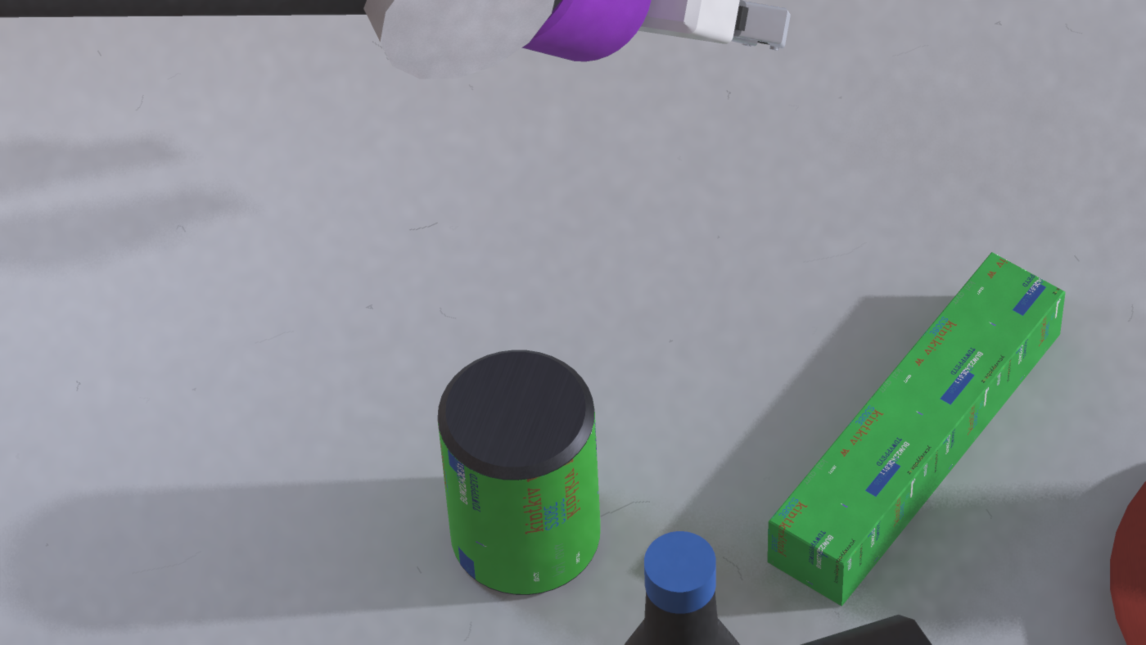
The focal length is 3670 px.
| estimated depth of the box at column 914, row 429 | 1.8 m. |
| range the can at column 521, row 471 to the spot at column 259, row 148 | 0.3 m. |
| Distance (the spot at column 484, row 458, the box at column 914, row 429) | 0.2 m. |
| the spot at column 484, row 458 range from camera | 1.7 m. |
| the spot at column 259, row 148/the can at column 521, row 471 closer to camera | The can at column 521, row 471. |
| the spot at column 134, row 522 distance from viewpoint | 1.8 m. |
